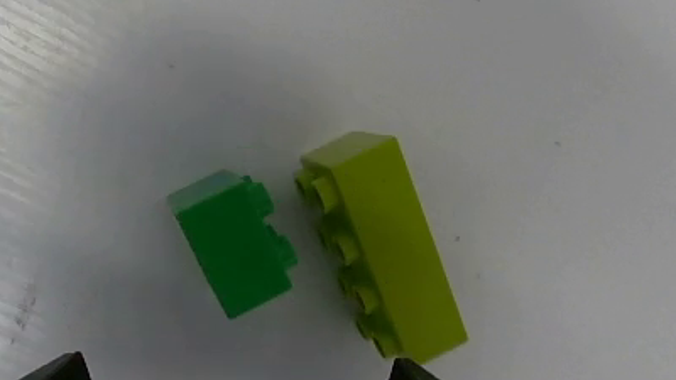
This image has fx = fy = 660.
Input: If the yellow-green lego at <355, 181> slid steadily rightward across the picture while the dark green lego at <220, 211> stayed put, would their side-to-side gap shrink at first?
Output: No
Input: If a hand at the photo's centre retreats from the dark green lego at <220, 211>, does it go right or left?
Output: Right
